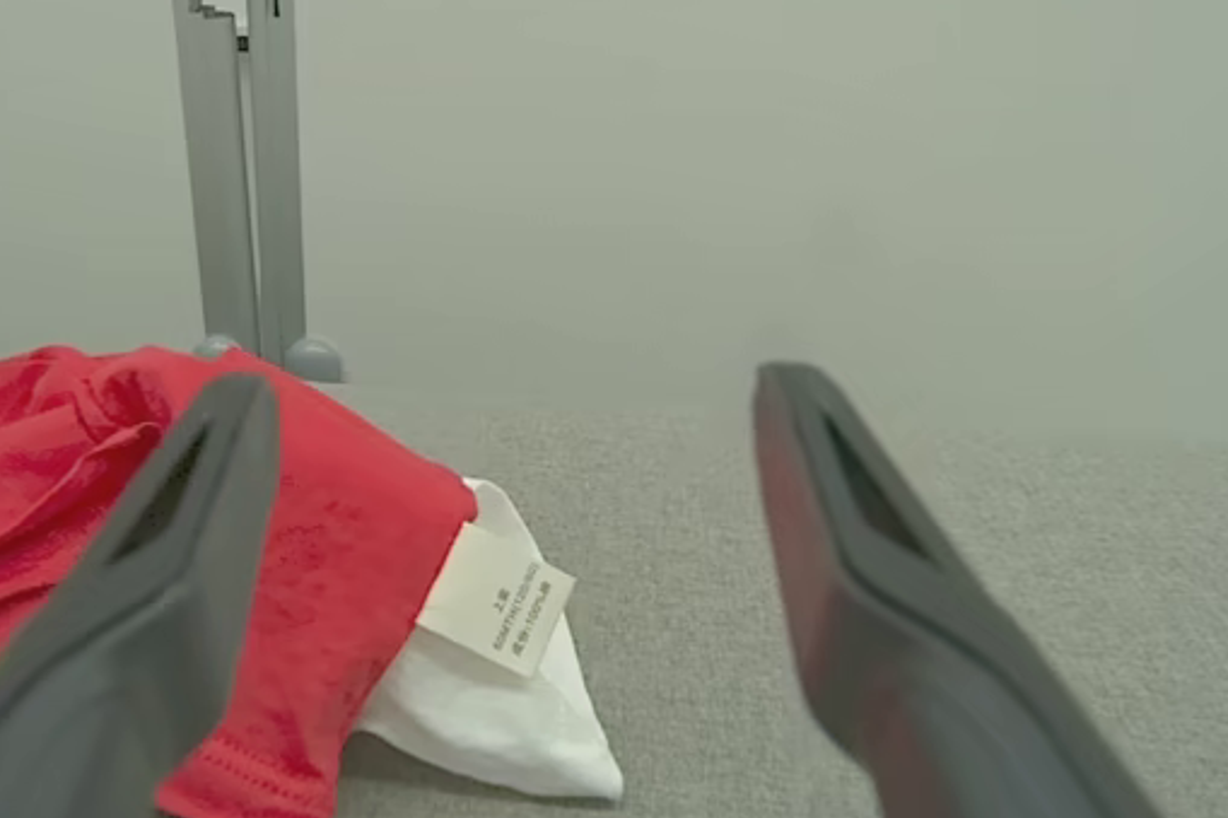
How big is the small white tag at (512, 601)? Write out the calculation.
Physical size ≈ 3.1 cm
Opposite edges: (441, 567), (556, 623)
Size in the image = √((556 − 441)² + (623 − 567)²) = 128 px
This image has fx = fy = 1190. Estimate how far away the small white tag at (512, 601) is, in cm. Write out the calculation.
Distance from the camera = focal length × physical size ÷ size in the image = 1190 × 3.1 ÷ 128 = 28.8 cm
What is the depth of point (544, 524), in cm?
39.8
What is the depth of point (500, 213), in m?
0.80
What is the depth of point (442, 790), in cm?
28.9
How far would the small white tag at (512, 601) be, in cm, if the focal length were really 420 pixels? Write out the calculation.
Distance from the camera = focal length × physical size ÷ size in the image = 420 × 3.1 ÷ 128 = 10.2 cm
